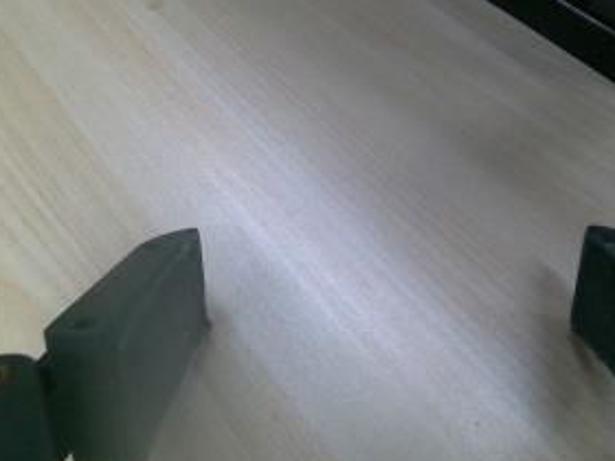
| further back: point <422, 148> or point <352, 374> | point <422, 148> |
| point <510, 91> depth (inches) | 5.1 |
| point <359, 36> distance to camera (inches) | 5.7 |
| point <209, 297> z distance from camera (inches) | 4.3 |
